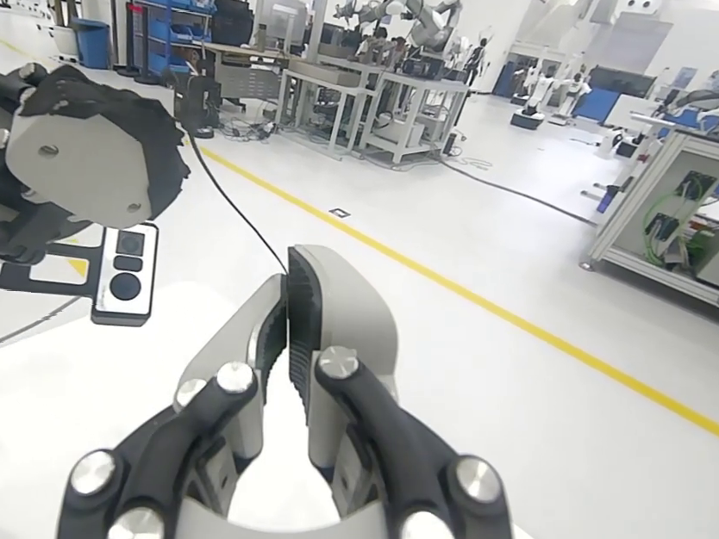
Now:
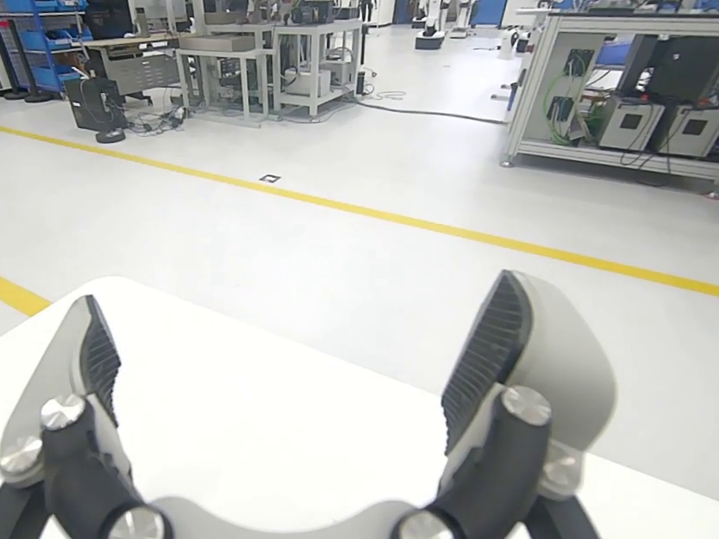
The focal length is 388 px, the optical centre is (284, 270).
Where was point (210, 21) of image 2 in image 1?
[323, 51]
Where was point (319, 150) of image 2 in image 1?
[393, 198]
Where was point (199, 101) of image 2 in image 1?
[289, 120]
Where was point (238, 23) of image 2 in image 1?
[348, 59]
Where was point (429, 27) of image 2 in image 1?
[530, 107]
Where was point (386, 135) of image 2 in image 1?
[463, 201]
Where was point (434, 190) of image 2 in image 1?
[502, 271]
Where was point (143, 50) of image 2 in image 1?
[253, 62]
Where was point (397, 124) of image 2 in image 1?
[477, 193]
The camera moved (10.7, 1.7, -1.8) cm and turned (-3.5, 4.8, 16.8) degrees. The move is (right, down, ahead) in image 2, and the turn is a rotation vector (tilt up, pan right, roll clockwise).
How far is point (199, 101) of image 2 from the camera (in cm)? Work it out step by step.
In image 1: (289, 120)
Lens distortion: small
With the camera's turn undone = (289, 120) rotated by (3.5, -4.8, -16.8) degrees = (208, 101)
Disparity in x = 208 - 199 = 9 px, too small to triangulate
Depth by eye ≈ 428.3 cm
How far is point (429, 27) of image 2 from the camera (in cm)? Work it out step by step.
In image 1: (530, 107)
Lens distortion: small
With the camera's turn undone = (530, 107) rotated by (3.5, -4.8, -16.8) degrees = (435, 27)
Disparity in x = 435 - 429 = 6 px, too small to triangulate
Depth by eye ≈ 654.2 cm
